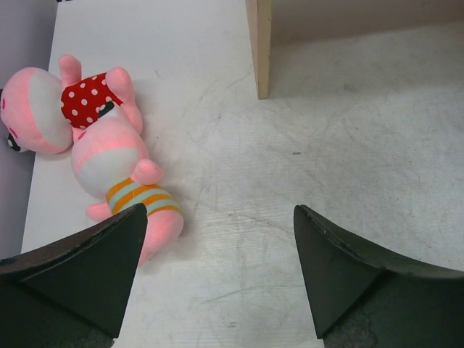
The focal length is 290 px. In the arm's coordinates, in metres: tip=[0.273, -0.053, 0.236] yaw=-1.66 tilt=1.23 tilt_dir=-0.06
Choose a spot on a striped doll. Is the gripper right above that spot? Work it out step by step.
Striped doll: at (113, 168)
Spot straight below the gripper: (244, 250)
Gap right in the image: about -0.141 m
Gap up in the image: about 0.080 m
Image right, in the arm's axes = (cos(yaw), sin(yaw)) = (cos(-1.66), sin(-1.66)) = (-0.089, -0.996)
Image up, in the arm's axes = (-sin(yaw), cos(yaw)) = (0.996, -0.089)
Move = gap right * image right + gap up * image up = -0.141 * (-0.089, -0.996) + 0.080 * (0.996, -0.089) = (0.092, 0.133) m
Target = tip + move = (0.273, -0.053) + (0.092, 0.133) = (0.365, 0.080) m
Distance to move = sqrt(0.092^2 + 0.133^2) = 0.162 m
Lined up (within 0.02 m)? 0.162 >= 0.02, so no
